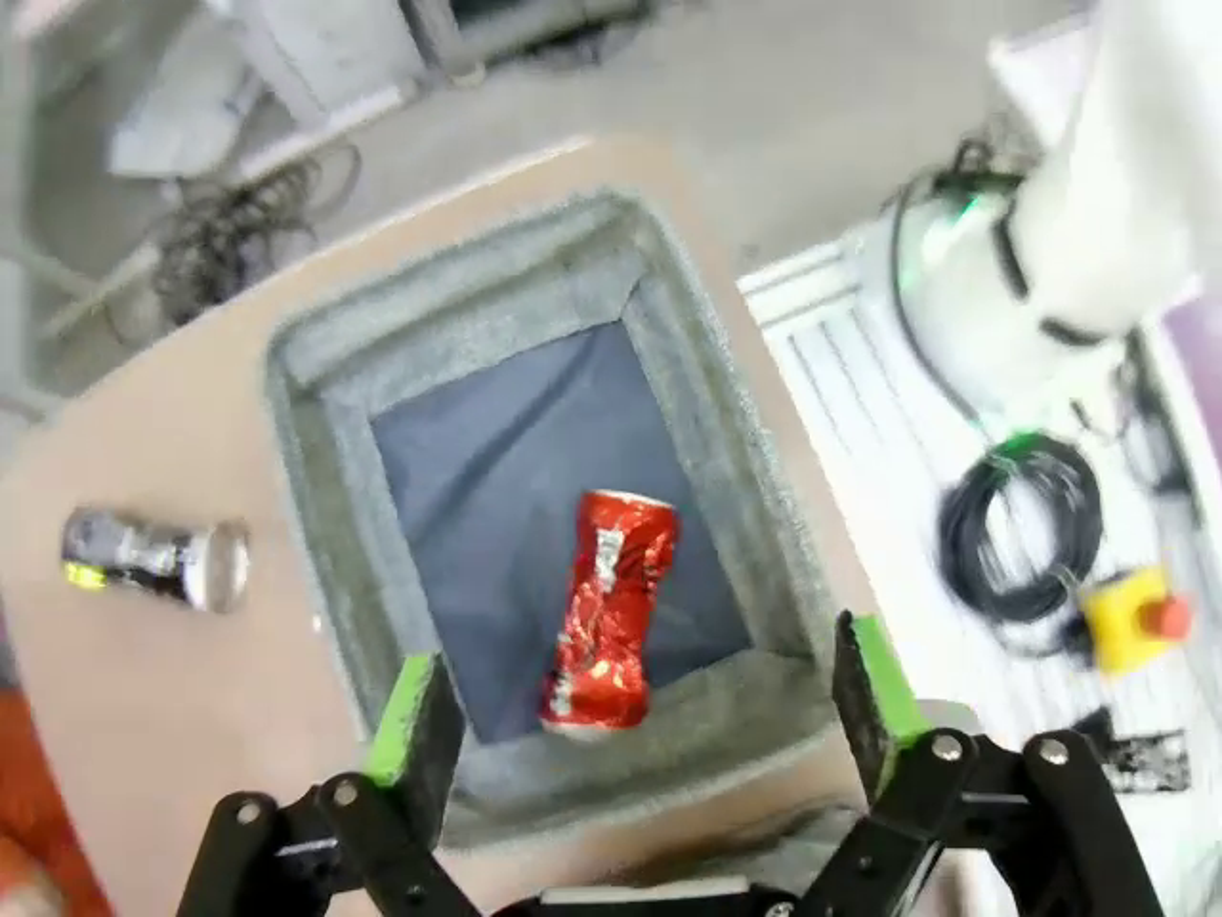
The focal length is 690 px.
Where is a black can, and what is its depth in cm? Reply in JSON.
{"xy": [197, 568], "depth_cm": 33.7}
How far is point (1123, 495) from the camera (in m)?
0.50
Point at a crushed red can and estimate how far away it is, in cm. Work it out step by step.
Pixel: (596, 688)
Opposite edges: (589, 734), (632, 495)
Size in the image = √((632 − 589)² + (734 − 495)²) = 243 px
Real size ≈ 11.9 cm
Distance from the camera = focal length × real size ÷ size in the image = 690 × 11.9 ÷ 243 = 33.8 cm
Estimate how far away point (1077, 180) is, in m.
0.28
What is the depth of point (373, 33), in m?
1.23
